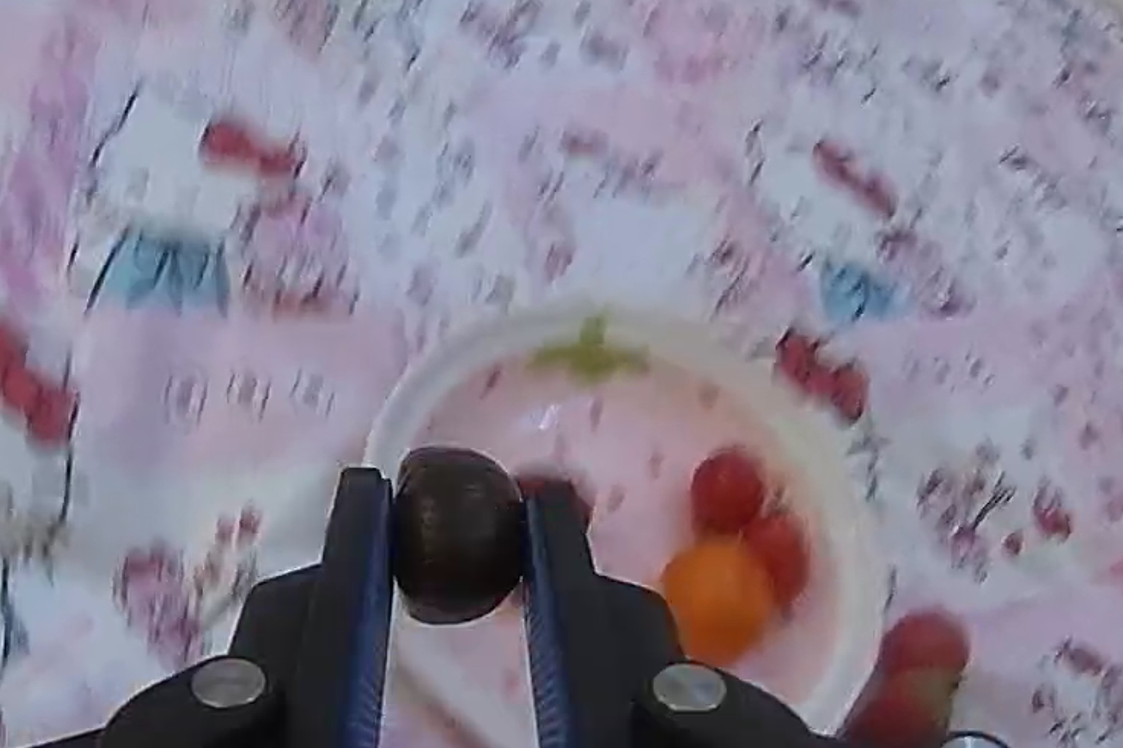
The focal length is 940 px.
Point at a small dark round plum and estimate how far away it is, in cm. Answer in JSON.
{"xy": [457, 532], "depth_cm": 11.2}
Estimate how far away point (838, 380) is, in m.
0.388
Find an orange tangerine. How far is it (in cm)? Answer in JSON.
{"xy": [719, 599], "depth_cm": 28.9}
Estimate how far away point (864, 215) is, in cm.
47.4
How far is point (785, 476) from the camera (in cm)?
35.9
